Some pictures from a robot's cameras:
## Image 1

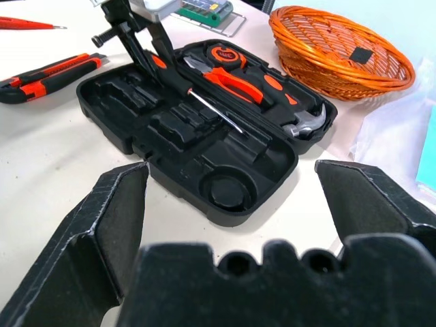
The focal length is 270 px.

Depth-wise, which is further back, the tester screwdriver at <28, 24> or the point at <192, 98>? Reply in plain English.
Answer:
The tester screwdriver at <28, 24>, by depth.
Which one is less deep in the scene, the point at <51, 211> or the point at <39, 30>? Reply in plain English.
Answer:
That would be the point at <51, 211>.
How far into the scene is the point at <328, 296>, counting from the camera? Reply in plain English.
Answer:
Maybe 4.1 cm.
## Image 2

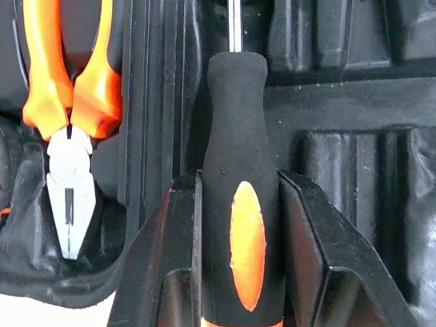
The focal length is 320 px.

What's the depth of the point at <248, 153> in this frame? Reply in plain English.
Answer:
The depth is 7.9 cm.
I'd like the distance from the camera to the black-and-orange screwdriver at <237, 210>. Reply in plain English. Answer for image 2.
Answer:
That's 7.7 cm.
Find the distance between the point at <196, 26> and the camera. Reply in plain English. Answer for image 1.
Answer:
Somewhere near 53.1 cm.
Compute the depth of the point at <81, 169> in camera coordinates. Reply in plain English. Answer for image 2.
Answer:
I'd estimate 10.8 cm.
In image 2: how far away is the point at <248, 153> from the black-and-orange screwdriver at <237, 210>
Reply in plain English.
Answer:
Around 1.4 cm.
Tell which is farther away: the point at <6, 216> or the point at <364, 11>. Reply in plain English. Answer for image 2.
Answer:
The point at <6, 216> is farther.
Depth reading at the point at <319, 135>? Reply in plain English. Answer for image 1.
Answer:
The camera is 34.2 cm from the point at <319, 135>.
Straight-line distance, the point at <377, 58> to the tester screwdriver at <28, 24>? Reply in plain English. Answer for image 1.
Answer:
About 57.7 cm apart.
